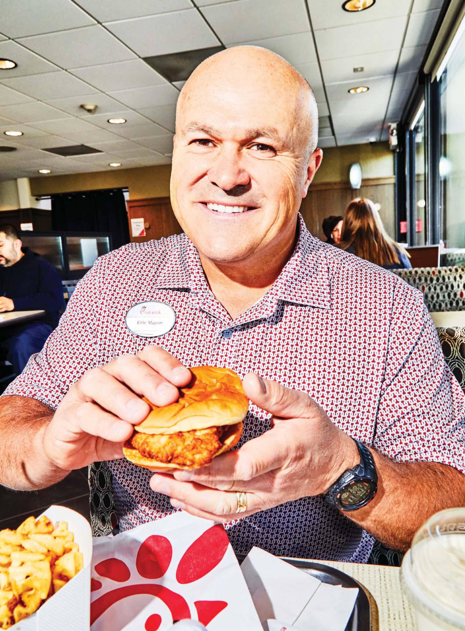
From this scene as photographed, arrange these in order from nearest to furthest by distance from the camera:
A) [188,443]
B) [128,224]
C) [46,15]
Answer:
1. [188,443]
2. [46,15]
3. [128,224]

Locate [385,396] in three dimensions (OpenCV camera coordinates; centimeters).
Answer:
(36, 19, 109)

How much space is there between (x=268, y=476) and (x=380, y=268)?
72cm

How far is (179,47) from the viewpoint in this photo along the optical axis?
4.49 m

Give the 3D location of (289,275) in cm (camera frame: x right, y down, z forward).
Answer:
(15, -10, 119)

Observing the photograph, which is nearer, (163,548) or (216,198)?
(163,548)

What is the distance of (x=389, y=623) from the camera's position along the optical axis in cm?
66

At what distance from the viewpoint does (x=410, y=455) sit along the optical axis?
3.37 feet

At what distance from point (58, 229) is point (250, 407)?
11956 millimetres

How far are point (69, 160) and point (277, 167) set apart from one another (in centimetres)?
919

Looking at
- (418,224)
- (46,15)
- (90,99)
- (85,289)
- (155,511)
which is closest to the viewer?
(155,511)

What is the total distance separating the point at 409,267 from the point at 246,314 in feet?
12.6

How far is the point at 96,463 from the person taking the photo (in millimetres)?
1232

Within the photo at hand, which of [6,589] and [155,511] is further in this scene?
[155,511]

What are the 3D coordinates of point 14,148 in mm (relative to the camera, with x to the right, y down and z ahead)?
(-3761, -2887, 7992)

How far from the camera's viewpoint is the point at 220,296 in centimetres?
126

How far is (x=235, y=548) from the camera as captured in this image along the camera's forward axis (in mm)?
1035

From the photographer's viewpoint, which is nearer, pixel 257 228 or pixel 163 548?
pixel 163 548

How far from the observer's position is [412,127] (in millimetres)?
7506

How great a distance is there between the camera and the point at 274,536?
1.03 meters

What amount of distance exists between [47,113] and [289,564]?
694cm

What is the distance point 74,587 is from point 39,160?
984cm

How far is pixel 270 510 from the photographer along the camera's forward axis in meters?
1.02
